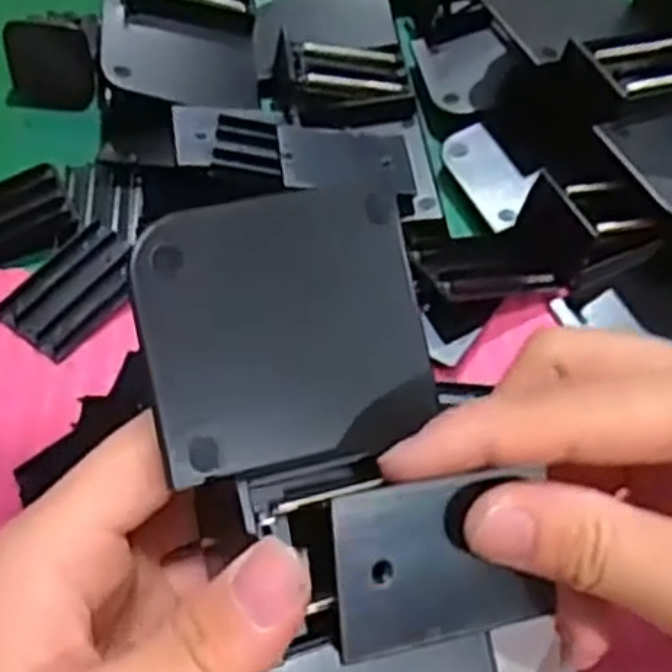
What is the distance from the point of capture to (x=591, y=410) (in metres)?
0.197

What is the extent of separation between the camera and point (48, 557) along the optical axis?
19.1cm

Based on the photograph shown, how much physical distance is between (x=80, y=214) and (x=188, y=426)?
8.14 inches

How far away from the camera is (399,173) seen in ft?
1.293

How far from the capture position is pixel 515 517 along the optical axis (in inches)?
7.96

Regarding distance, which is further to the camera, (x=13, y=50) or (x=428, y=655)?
(x=13, y=50)

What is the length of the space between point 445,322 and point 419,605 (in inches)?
6.61

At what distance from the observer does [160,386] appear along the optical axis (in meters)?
0.202

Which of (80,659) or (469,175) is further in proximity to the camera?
(469,175)

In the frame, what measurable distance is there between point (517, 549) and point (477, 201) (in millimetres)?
229

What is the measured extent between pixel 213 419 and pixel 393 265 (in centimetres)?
6.0

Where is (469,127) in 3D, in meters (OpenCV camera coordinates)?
(0.059, -0.093, 0.423)

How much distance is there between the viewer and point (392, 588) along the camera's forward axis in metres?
0.203

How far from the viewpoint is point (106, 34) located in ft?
1.391

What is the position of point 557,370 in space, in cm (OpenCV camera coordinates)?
(5.3, 0.8, 22.4)

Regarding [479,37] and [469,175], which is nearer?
[469,175]

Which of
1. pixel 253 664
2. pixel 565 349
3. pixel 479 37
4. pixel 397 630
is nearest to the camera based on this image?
pixel 253 664

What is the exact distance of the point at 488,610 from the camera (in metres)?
0.211

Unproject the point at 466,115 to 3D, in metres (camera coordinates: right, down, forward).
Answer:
(0.060, -0.101, 0.433)

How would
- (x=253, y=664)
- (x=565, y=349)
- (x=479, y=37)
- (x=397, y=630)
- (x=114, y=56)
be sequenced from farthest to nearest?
(x=479, y=37) → (x=114, y=56) → (x=565, y=349) → (x=397, y=630) → (x=253, y=664)

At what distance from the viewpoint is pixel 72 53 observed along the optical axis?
43.4cm

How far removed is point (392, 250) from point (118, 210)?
0.612 feet

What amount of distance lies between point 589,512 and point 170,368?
9.5 centimetres
